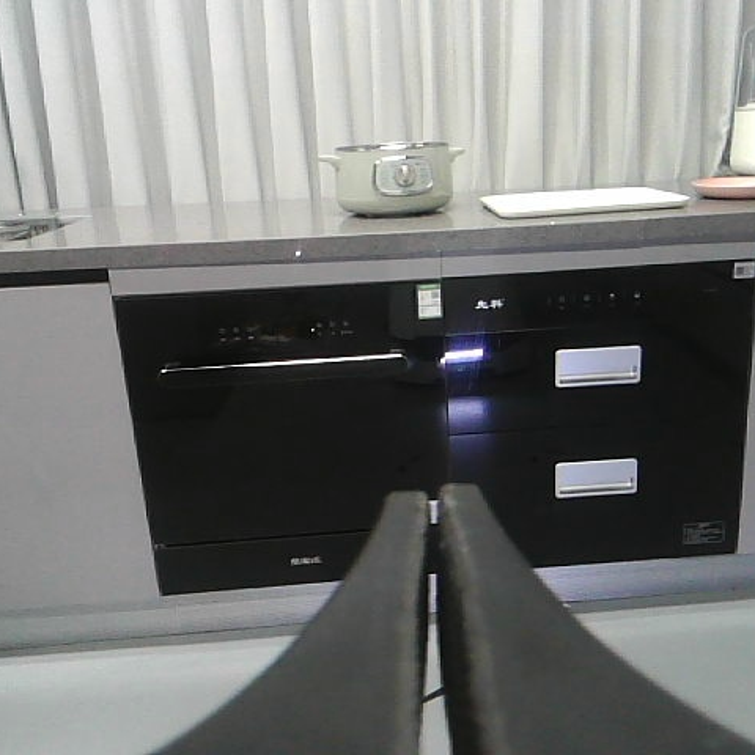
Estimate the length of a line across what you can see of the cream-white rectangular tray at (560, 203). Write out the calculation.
Physical span: about 39.7 cm
Opposite edges: (485, 208), (688, 195)
Span in the image = sqrt((688 - 485)^2 + (208 - 195)^2) = 203 px
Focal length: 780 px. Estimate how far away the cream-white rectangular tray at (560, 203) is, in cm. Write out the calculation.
Distance = focal length * physical span / span in the image = 780 * 39.7 / 203 = 152.5 cm
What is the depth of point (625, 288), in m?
1.436
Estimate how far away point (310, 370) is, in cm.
143.2
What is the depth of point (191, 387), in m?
1.420
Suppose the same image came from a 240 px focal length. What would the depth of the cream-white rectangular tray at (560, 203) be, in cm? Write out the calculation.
Distance = focal length * physical span / span in the image = 240 * 39.7 / 203 = 46.9 cm
